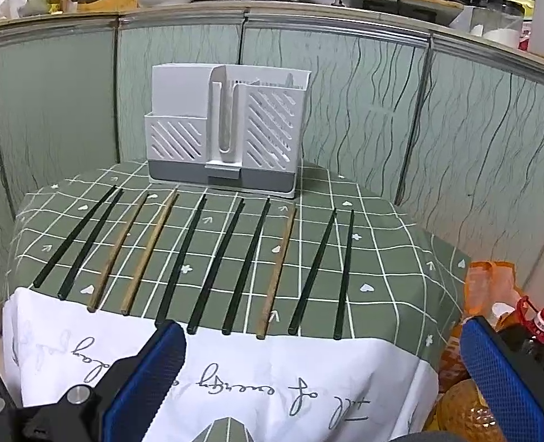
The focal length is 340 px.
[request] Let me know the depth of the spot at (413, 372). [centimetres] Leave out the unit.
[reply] 30.8
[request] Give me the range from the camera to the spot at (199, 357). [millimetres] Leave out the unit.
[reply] 261
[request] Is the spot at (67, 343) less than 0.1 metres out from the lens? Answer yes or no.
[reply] No.
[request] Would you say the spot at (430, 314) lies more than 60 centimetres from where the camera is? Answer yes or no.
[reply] No.
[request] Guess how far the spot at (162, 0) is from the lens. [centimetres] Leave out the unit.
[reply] 79.9
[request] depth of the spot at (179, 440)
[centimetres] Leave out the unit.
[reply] 19.1
